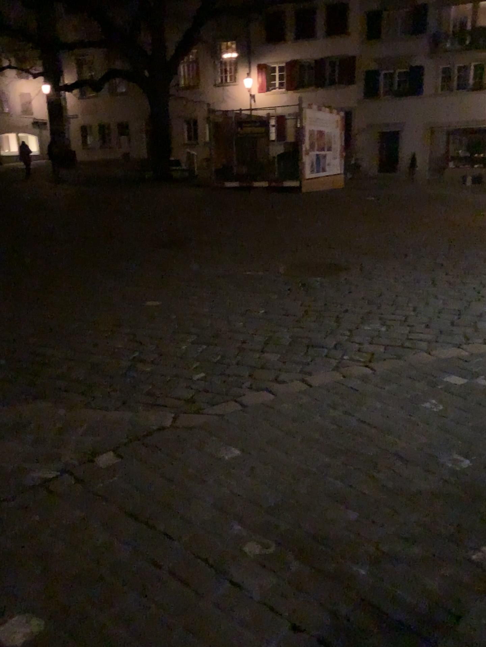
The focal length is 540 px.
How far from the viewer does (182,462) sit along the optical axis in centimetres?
221

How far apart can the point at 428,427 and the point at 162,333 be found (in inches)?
80.5

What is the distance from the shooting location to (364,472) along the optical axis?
2070 mm

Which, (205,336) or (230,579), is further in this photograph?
(205,336)

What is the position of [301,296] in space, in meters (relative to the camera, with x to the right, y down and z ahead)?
(0.51, -0.18, 4.62)

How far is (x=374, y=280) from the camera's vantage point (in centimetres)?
497

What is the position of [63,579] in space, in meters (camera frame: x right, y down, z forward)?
(-0.53, 0.78, 1.60)

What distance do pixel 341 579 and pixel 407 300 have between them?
311 cm

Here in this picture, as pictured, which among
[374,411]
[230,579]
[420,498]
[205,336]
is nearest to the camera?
[230,579]

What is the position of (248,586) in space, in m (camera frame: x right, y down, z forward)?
(0.02, 0.77, 1.53)

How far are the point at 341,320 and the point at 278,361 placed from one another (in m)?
0.88

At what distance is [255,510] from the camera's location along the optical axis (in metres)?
1.87

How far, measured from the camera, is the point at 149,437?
8.01 ft

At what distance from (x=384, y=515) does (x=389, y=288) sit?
3.13 meters

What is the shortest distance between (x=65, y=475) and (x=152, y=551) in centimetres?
64

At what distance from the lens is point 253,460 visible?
2.21m

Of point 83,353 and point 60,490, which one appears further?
point 83,353

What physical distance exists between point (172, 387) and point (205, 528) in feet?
4.14

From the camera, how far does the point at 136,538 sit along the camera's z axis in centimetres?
176

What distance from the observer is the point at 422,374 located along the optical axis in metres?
2.95

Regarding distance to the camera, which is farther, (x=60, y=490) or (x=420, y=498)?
(x=60, y=490)

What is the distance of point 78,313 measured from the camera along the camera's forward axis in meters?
4.33

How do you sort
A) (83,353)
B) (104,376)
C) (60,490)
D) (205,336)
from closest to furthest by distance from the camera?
(60,490)
(104,376)
(83,353)
(205,336)
